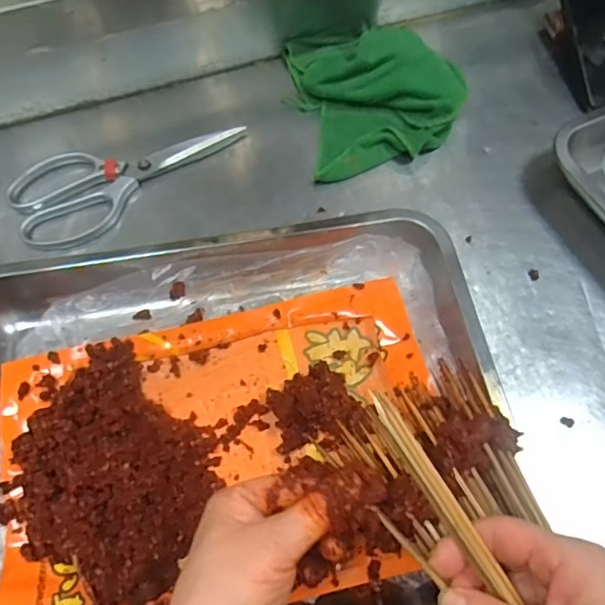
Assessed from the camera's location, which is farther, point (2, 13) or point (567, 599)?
point (2, 13)

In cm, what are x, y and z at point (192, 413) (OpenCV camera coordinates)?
(-8.3, 8.4, 41.0)

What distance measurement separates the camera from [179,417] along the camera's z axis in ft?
1.342

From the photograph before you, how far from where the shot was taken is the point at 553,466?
395mm

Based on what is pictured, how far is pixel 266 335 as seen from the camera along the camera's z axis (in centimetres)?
44.1

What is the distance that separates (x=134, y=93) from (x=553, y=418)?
50.6 centimetres

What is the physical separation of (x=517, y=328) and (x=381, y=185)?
18.0cm

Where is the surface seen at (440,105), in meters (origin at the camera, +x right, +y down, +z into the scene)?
(0.133, -0.190, 0.523)

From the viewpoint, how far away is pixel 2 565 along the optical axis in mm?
363

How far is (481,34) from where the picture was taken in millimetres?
615

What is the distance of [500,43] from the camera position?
60.4cm

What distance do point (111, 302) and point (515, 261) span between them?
340 millimetres

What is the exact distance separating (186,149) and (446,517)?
40.6 cm

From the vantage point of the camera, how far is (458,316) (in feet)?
1.335

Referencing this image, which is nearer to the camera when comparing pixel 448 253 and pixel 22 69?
pixel 448 253

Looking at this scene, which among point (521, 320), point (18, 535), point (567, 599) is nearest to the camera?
point (567, 599)

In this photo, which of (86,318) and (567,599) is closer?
(567,599)

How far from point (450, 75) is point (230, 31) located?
229mm

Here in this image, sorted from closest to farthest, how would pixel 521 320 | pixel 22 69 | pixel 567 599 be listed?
pixel 567 599
pixel 521 320
pixel 22 69

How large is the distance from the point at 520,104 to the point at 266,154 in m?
0.262

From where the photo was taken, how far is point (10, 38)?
0.488 meters

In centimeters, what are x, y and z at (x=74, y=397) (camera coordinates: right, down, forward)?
(-16.3, 6.8, 38.7)

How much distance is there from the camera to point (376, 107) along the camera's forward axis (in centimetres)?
54.4
